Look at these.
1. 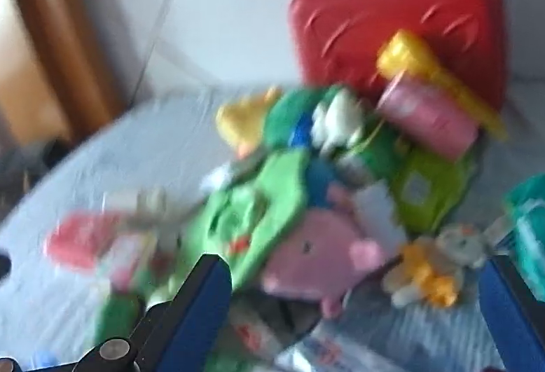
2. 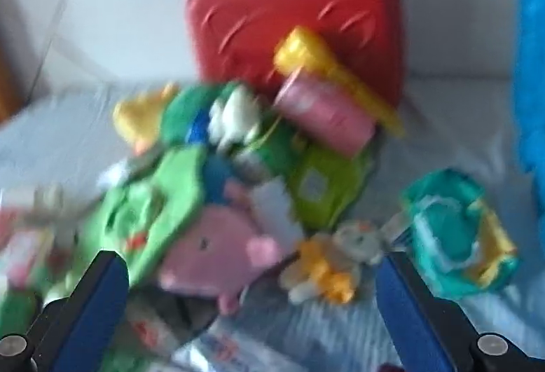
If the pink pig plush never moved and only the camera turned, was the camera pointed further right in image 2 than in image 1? yes
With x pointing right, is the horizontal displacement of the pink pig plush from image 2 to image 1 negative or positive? positive
